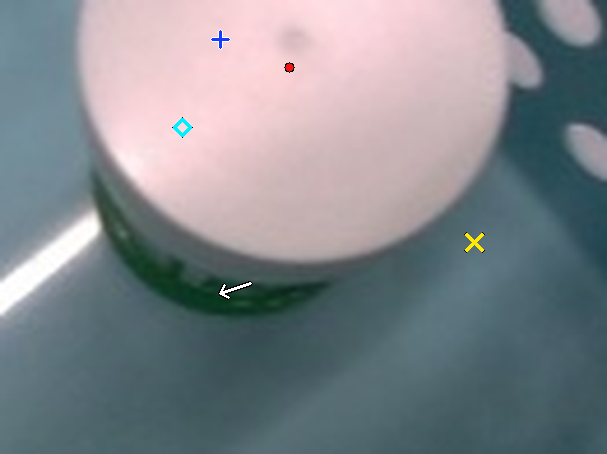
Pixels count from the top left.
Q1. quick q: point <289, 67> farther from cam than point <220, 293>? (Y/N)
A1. N.

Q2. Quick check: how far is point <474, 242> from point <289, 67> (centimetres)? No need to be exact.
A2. 6 cm.

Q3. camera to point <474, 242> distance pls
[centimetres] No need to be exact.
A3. 15 cm.

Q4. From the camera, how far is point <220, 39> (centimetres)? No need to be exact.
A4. 9 cm.

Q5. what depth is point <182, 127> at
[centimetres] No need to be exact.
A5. 9 cm.

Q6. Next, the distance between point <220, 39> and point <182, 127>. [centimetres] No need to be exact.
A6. 1 cm.

